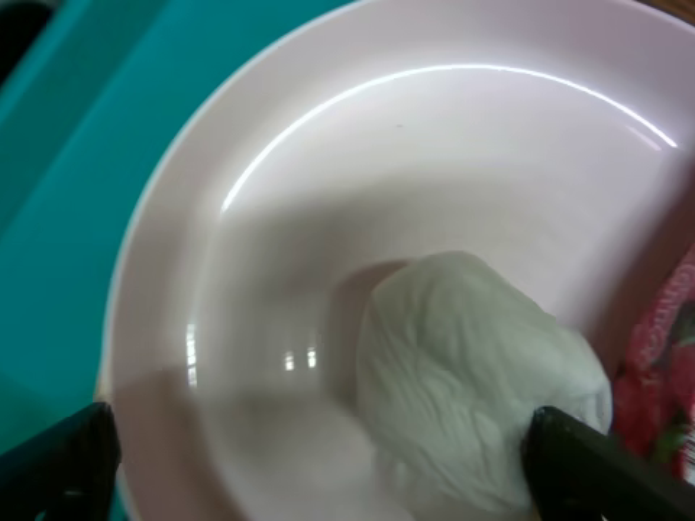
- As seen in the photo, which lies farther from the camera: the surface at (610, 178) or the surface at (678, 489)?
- the surface at (610, 178)
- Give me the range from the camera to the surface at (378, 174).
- 13.3 cm
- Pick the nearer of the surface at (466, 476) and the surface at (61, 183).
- the surface at (466, 476)
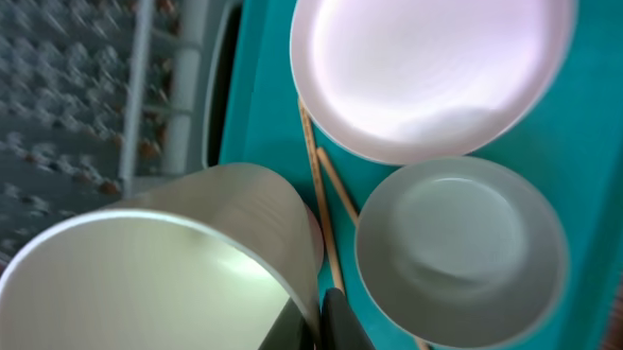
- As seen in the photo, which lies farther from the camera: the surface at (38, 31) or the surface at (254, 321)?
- the surface at (38, 31)
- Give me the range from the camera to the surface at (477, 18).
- 23.4 cm
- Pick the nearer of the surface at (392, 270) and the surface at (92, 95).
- the surface at (392, 270)
